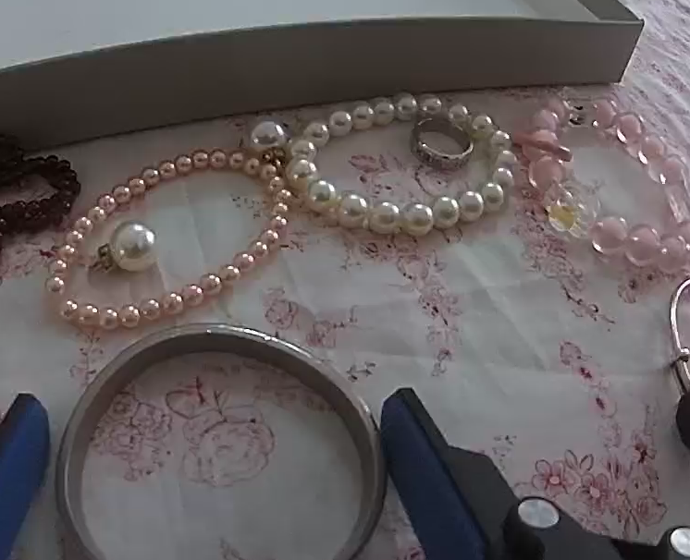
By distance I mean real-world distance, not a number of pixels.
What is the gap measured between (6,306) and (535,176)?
0.547 feet

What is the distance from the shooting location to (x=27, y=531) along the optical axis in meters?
0.096

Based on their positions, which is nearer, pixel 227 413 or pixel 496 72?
pixel 227 413

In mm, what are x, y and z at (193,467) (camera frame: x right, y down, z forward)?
(-31, 40, 113)

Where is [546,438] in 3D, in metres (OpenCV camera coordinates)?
(0.051, 0.038, 0.131)

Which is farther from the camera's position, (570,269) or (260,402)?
(570,269)

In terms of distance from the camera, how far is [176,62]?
0.149 metres

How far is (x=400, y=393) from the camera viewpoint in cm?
11.7

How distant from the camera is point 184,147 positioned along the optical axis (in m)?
0.167

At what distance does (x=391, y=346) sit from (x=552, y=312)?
0.050m

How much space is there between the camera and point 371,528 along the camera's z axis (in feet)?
0.363

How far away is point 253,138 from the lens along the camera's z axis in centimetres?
16.3

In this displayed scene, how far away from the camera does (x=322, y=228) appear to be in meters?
0.157

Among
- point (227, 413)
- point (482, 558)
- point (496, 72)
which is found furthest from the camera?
point (496, 72)

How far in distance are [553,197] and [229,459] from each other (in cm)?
13.2

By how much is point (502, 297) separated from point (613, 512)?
0.066 meters

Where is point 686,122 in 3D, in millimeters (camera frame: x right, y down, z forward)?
(173, -73, 236)

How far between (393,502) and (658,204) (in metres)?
0.152

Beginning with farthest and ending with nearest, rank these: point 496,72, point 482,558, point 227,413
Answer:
point 496,72 → point 227,413 → point 482,558

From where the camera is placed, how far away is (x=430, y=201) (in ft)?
0.558

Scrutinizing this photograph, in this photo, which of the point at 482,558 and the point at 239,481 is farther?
the point at 239,481

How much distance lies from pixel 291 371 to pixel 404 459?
3.5cm

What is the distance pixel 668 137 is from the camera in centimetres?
22.3
